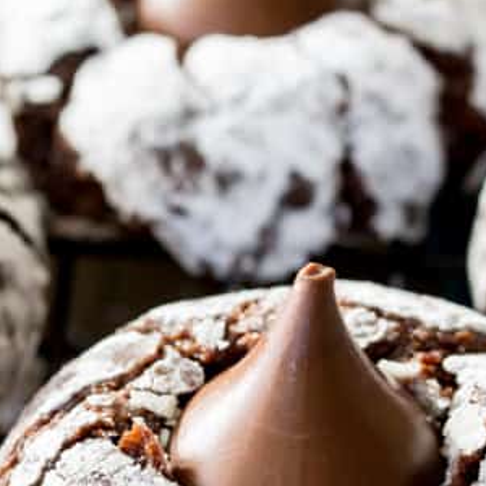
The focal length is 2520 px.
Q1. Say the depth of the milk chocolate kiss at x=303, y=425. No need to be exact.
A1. Roughly 0.20 m

